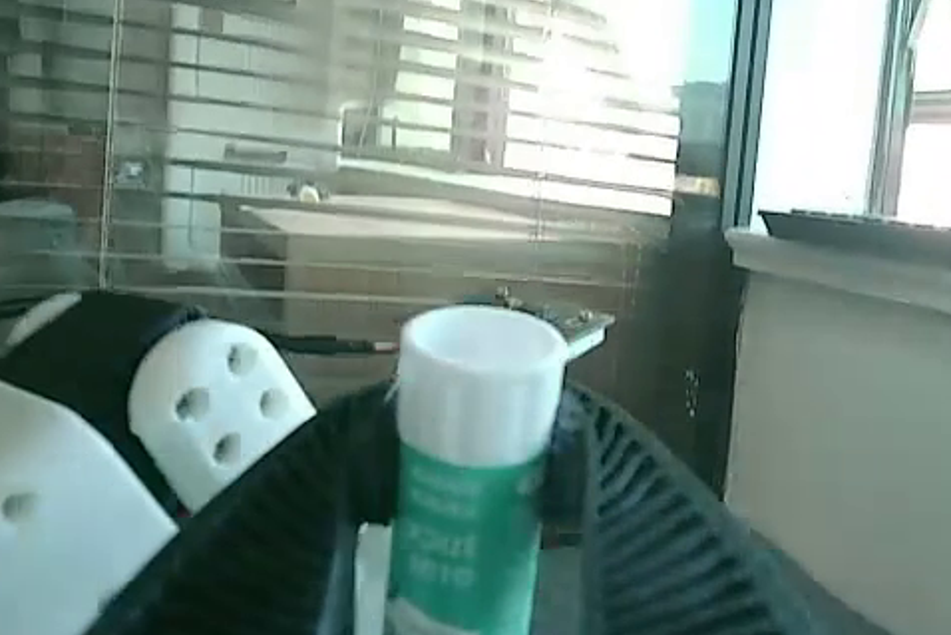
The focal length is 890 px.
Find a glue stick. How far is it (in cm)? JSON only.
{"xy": [480, 369], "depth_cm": 10.7}
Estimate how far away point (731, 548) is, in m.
0.093
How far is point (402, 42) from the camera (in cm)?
67.2
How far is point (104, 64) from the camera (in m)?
0.583
